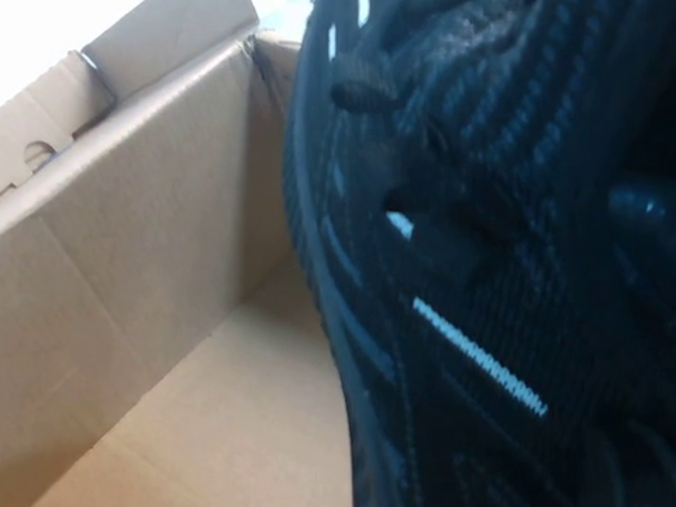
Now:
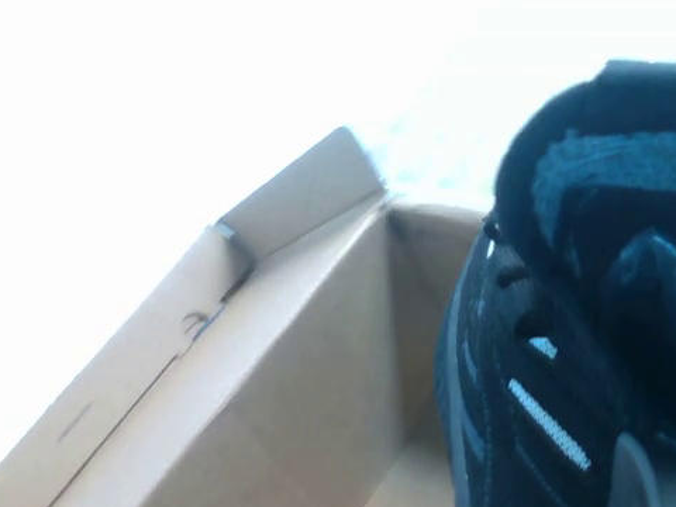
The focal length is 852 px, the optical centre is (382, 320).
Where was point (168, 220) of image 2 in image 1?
[25, 33]
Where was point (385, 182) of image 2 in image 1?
[257, 15]
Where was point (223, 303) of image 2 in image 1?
[74, 138]
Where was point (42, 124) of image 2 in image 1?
out of view
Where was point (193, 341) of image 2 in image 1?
[33, 173]
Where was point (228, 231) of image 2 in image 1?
[93, 61]
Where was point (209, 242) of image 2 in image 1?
[69, 69]
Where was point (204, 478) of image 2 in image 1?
[0, 283]
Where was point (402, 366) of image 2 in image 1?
[248, 221]
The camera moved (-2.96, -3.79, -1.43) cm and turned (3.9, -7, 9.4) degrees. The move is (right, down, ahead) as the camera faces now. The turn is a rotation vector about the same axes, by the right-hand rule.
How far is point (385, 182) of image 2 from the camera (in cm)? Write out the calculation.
Match in image 1: (257, 15)
Lens distortion: small
Corrected for the turn = (257, 15) rotated by (-3.9, 7, -9.4) degrees = (321, 97)
Shift in y = 97 − 182 = -85 px
Pixels from centre = 97 − 320 = -223 px
Depth = (focal length × move down − pixels from centre × move ahead) / shift = (852 × (-3.79) − (-223) × (-1.43)) / (-85) = (-3229.08 − 318.89) / (-85) = -3547.97 / (-85) = 41.7 cm
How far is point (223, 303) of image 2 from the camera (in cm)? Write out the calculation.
Match in image 1: (74, 138)
Lens distortion: small
Corrected for the turn = (74, 138) rotated by (-3.9, 7, -9.4) degrees = (170, 245)
Shift in y = 245 − 303 = -58 px
Pixels from centre = 245 − 320 = -75 px
Depth = (focal length × move down − pixels from centre × move ahead) / shift = (852 × (-3.79) − (-75) × (-1.43)) / (-58) = (-3229.08 − 107.25) / (-58) = -3336.33 / (-58) = 57.5 cm
